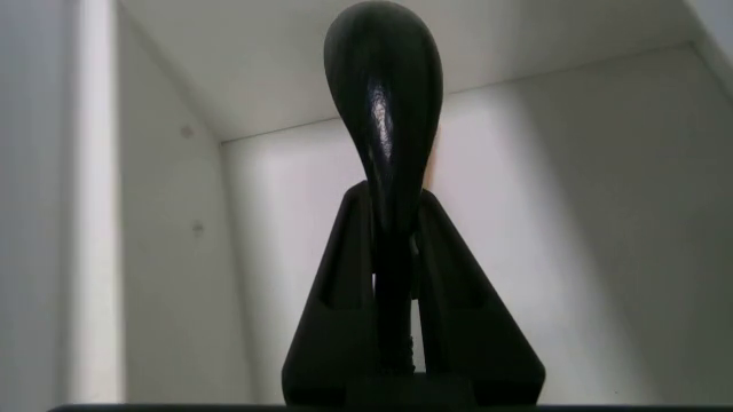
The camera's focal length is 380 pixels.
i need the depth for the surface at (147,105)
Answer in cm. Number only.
18.2
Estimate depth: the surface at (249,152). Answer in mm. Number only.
267
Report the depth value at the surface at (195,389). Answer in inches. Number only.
6.6
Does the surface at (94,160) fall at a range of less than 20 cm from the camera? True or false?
true
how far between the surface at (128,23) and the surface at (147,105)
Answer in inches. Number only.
1.5
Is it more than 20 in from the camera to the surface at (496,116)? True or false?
false
